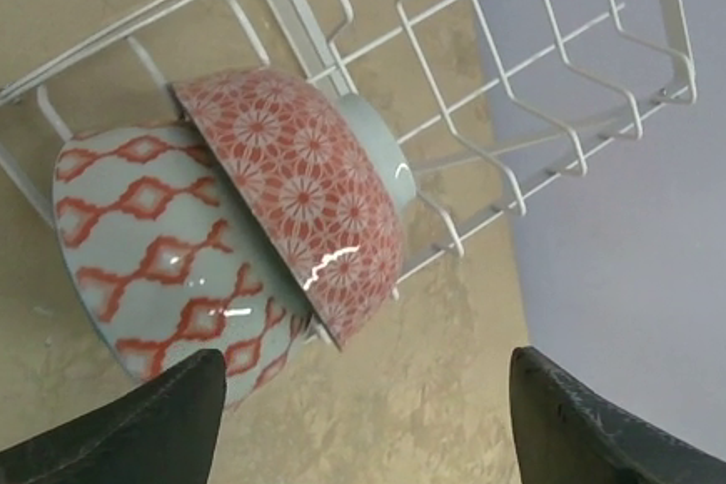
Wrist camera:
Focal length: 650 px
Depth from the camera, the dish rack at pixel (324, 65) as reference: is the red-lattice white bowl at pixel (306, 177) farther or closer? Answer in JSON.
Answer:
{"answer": "closer"}
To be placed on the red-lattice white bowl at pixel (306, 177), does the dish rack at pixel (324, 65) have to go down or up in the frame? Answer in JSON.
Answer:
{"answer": "down"}
